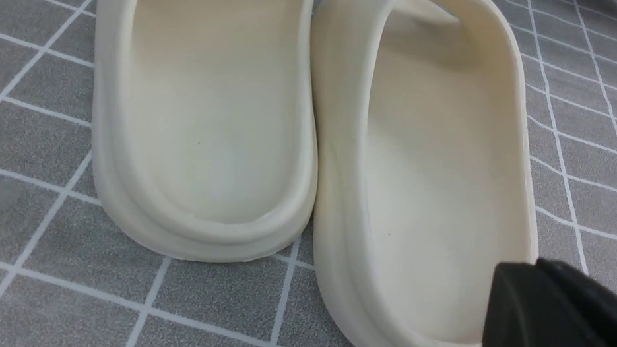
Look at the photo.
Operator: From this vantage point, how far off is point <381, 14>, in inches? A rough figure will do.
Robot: Approximately 11 inches.
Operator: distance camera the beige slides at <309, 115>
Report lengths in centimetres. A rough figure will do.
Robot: It's 27 centimetres away.
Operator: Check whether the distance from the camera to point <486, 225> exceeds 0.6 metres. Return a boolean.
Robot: False
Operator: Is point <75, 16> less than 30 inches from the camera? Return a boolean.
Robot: True
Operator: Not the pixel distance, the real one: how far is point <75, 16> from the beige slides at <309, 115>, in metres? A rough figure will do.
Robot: The distance is about 0.15 metres.
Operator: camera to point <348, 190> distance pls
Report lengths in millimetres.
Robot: Roughly 244 millimetres from the viewpoint.
